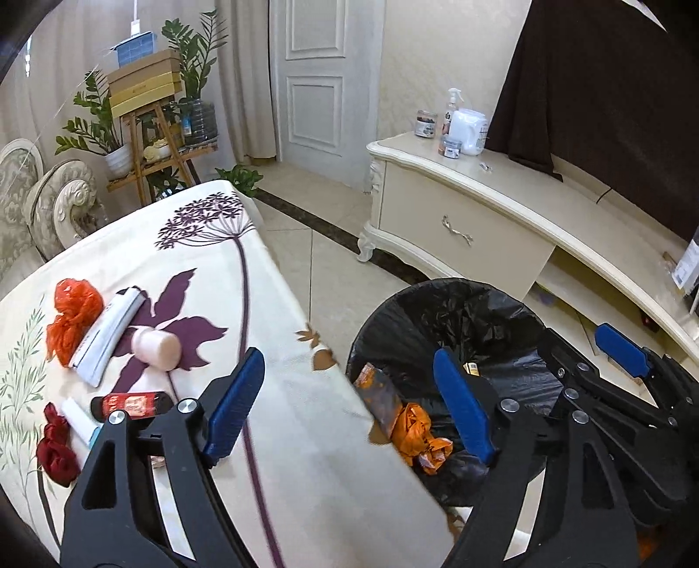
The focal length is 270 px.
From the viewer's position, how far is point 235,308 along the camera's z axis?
182mm

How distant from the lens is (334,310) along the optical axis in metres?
0.99

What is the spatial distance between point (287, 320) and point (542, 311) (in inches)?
36.17

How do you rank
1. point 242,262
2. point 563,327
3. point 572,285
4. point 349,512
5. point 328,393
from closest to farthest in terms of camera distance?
1. point 349,512
2. point 328,393
3. point 242,262
4. point 572,285
5. point 563,327

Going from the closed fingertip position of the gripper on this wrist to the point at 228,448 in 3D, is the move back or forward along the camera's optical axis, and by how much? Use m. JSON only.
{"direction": "back", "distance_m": 0.063}

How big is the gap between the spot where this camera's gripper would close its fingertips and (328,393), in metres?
0.03

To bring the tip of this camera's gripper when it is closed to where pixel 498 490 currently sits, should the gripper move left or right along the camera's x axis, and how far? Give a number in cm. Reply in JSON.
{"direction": "right", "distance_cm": 3.4}

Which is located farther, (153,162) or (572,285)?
(153,162)

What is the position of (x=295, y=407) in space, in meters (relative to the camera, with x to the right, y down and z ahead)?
(-0.031, 0.069, 0.136)

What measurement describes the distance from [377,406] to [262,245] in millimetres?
186

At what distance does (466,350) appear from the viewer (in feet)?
1.15

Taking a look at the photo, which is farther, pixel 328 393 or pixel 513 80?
pixel 513 80

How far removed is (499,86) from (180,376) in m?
1.32

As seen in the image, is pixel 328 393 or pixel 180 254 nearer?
pixel 328 393

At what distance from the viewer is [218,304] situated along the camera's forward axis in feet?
0.61

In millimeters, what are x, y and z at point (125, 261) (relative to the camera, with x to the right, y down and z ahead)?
(-248, -23, 221)

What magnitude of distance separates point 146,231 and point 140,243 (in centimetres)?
2.5

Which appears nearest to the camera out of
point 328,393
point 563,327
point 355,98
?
point 328,393

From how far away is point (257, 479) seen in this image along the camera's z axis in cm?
10.6

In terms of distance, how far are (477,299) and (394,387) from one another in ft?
0.53

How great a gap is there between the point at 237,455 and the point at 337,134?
1.70 meters

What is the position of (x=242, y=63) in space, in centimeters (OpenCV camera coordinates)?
(-73.7, -149.7, 127.9)

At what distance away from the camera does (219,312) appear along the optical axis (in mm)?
179

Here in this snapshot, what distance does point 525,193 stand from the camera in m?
0.63

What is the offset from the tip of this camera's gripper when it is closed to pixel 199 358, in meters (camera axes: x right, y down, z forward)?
(-0.099, 0.015, 0.022)

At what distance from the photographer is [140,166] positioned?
2.664 ft

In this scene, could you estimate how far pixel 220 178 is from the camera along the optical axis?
3.813 ft
